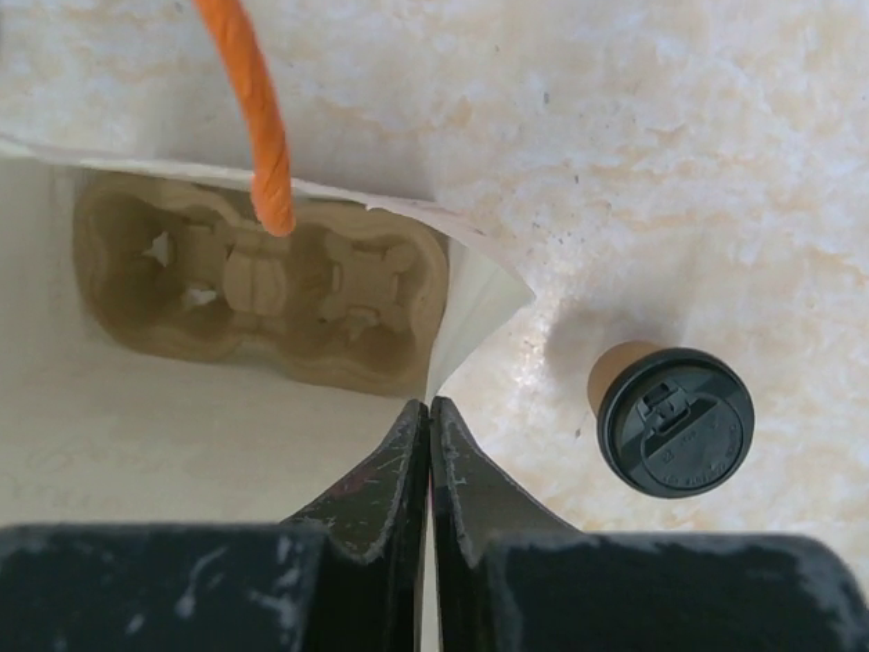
How far laterally do the gripper fingers have to travel to be aligned with the black lid located at (675, 420)? (Unit: metres)
Answer: Right by 0.134 meters.
How far ahead, along the approach direction, is the black lid located at (675, 420) from the gripper fingers? (Unit: metres)
Answer: Roughly 0.095 meters.
